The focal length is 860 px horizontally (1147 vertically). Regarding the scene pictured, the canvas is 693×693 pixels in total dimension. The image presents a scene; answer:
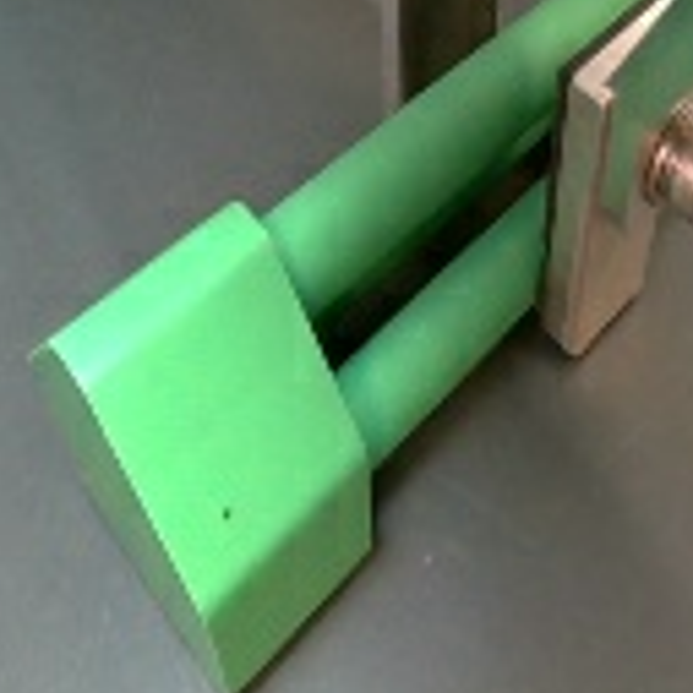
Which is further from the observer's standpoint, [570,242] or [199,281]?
[570,242]

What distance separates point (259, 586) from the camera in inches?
4.05

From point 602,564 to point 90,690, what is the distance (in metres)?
0.072

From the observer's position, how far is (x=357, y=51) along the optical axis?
178 mm

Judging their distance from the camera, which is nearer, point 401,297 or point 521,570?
point 521,570

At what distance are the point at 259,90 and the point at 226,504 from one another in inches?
3.61

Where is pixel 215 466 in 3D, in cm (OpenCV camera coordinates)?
(-1.4, 1.0, 9.8)

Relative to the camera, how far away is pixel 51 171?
0.167 meters

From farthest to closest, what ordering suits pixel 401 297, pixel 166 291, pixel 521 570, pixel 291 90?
pixel 291 90
pixel 401 297
pixel 521 570
pixel 166 291

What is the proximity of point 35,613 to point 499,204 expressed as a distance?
3.48 inches

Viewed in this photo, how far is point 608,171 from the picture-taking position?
4.38 inches

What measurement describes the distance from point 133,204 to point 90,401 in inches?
2.94

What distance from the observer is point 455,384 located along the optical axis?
0.137m

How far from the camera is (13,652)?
12.2cm

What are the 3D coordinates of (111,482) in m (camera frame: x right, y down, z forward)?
(-0.027, 0.012, 0.103)

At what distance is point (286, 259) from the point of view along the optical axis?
109 mm

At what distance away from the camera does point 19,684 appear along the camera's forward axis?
0.119 meters

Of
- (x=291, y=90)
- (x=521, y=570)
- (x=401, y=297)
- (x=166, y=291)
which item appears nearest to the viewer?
(x=166, y=291)

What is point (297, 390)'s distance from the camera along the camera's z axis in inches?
4.02

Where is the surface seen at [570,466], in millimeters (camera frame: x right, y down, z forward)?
(34, 14, 128)

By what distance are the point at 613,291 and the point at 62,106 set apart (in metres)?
0.110

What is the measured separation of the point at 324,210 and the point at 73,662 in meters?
0.058

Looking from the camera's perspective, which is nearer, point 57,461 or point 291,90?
point 57,461
